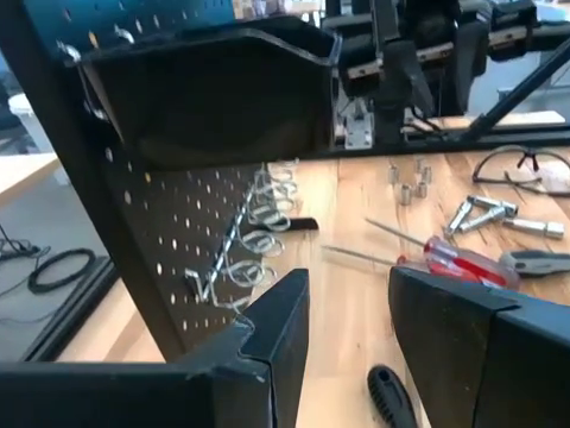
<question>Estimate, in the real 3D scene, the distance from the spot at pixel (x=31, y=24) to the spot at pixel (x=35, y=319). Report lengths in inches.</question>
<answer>89.5</answer>
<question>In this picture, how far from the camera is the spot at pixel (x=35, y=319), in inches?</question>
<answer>80.1</answer>
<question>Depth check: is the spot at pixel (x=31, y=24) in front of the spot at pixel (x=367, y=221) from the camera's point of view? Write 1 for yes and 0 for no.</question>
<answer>1</answer>
